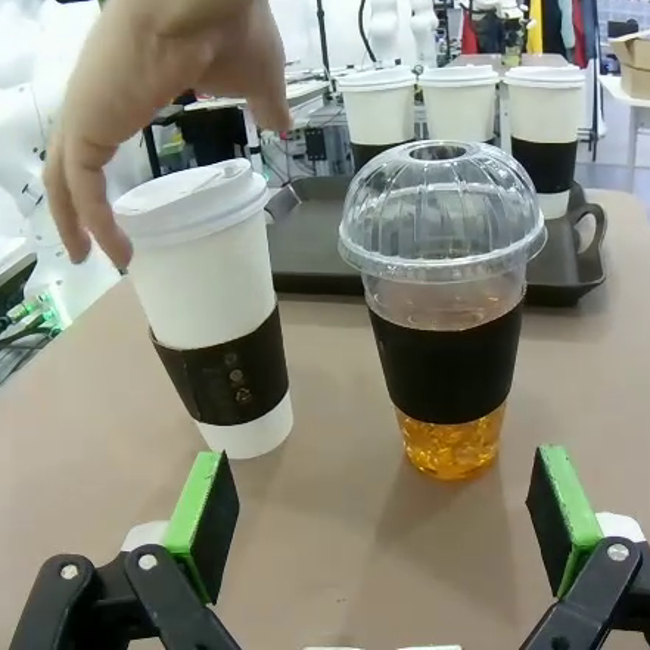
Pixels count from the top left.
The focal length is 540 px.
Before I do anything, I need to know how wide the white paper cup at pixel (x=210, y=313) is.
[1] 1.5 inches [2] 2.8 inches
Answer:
2
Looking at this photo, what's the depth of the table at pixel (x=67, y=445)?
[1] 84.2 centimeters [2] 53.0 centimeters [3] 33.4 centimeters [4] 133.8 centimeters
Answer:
3
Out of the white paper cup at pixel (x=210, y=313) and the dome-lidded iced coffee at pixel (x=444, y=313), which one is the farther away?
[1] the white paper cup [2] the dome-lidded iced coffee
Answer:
1
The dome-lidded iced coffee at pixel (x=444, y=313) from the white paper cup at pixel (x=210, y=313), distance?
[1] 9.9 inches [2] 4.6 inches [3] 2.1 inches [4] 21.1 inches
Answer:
2
